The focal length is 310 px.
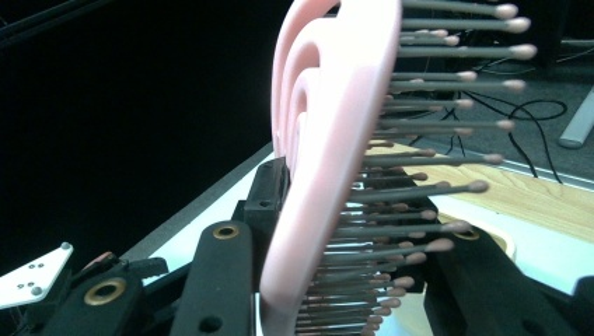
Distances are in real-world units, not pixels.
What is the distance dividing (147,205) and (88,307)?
115.4 centimetres

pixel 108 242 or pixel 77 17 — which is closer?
pixel 77 17

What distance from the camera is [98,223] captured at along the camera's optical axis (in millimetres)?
984

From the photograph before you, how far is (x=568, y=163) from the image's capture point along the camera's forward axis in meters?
1.08

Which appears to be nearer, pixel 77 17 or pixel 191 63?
pixel 77 17

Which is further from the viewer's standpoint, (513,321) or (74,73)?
(74,73)

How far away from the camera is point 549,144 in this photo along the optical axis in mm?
1168

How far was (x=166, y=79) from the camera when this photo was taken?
998mm

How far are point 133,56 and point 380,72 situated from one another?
1.05 meters

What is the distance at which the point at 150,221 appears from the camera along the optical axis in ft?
3.65

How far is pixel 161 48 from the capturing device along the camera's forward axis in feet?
3.14

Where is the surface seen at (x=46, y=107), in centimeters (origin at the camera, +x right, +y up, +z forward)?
(-65.8, 16.2, 79.8)

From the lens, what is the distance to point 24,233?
2.792 feet

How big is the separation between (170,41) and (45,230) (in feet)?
2.23

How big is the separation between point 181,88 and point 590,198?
1058mm

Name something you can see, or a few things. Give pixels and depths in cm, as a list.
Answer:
- brush [315,174]: 4.8 cm

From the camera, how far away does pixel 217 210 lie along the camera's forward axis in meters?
0.54

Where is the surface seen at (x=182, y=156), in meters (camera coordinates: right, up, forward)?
(-0.419, 0.046, 1.128)
